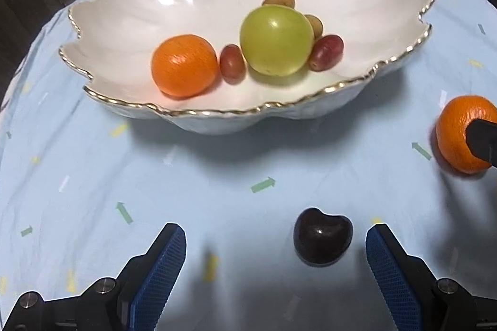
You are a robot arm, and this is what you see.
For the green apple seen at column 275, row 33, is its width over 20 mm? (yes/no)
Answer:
yes
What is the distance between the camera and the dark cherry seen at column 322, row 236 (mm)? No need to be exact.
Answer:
135 mm
